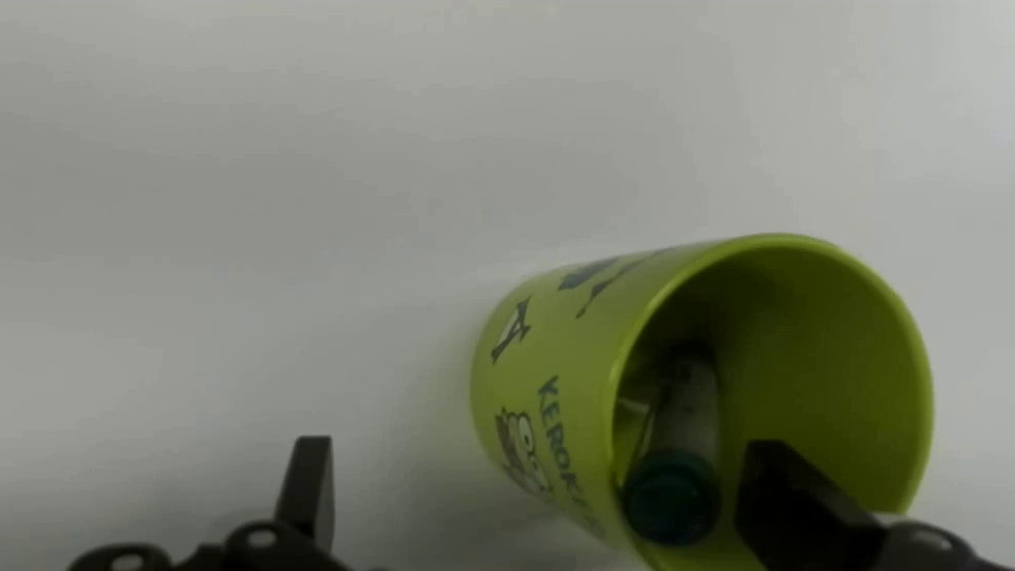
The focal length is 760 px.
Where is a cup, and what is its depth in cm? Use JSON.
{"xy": [769, 296], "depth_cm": 18.9}
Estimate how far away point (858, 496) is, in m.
0.17
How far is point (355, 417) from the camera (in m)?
0.24
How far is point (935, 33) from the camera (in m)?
0.27
